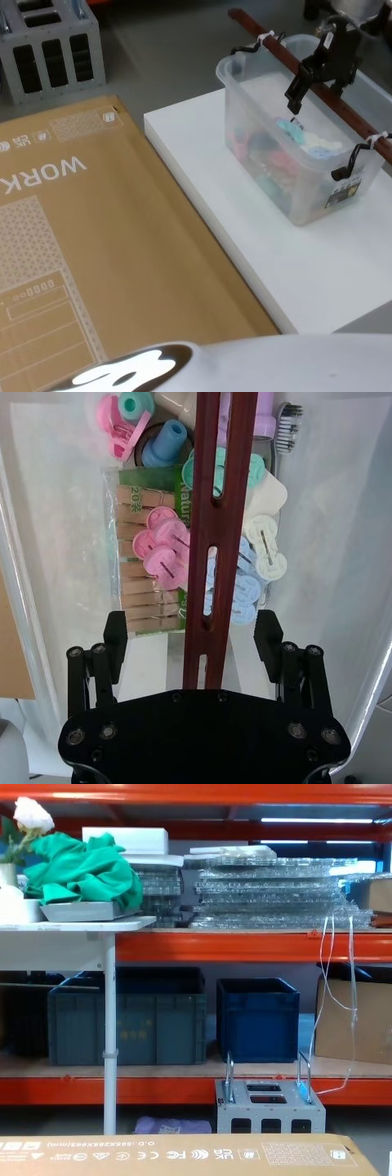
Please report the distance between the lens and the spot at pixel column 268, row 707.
11.9 centimetres

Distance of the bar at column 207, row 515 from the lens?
10.6 centimetres

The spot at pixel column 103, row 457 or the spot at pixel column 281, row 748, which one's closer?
The spot at pixel column 281, row 748

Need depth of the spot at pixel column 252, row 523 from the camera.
24.0 centimetres

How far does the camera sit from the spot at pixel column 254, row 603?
26.8 centimetres

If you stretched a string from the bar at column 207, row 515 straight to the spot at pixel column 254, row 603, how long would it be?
17.1 centimetres

